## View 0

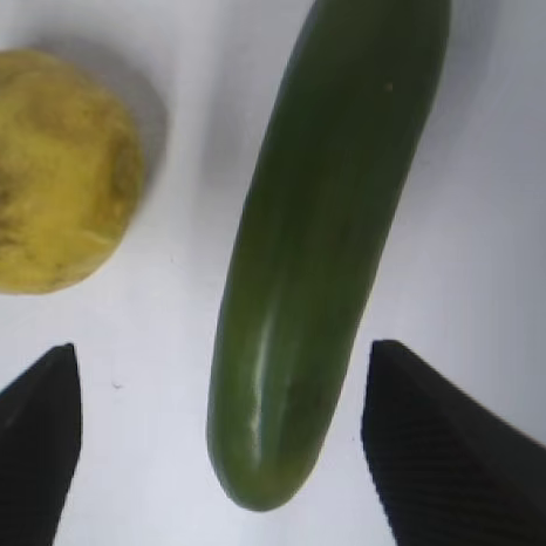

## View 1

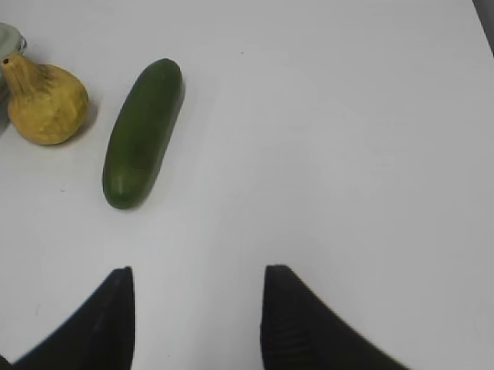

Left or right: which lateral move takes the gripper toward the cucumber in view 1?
left

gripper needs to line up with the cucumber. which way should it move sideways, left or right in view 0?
right

